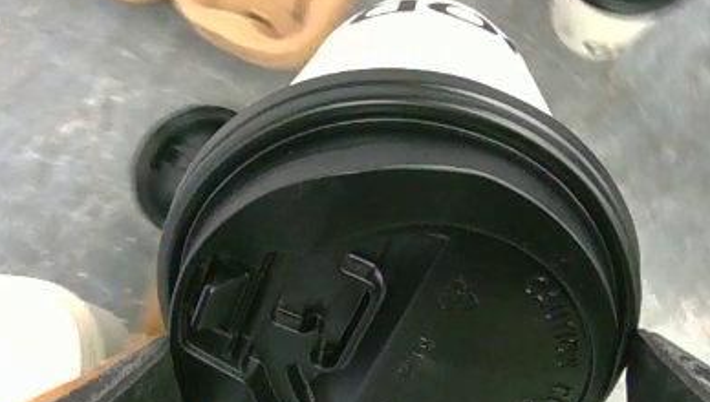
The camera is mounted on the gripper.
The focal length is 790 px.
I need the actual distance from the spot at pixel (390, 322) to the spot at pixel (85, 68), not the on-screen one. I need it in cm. Around 51.2 cm
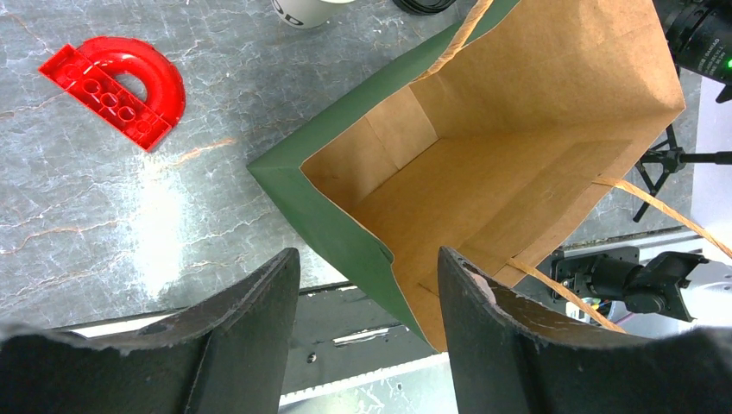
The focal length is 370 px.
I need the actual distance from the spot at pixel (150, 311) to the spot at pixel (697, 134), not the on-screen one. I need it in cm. Around 92.4 cm
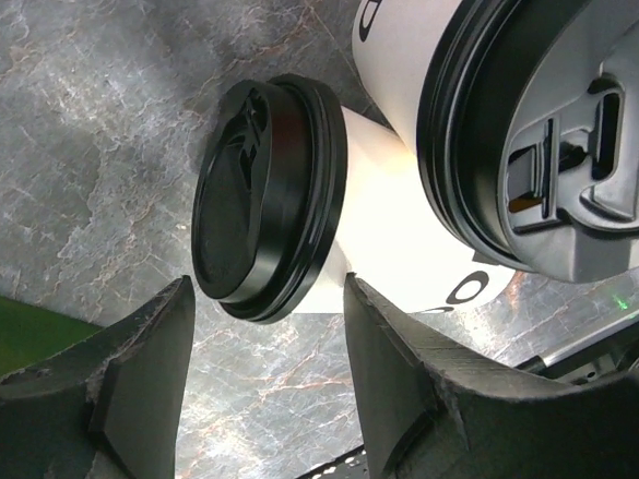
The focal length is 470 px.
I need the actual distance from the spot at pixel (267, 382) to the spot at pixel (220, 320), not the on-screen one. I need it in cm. Around 6.1 cm
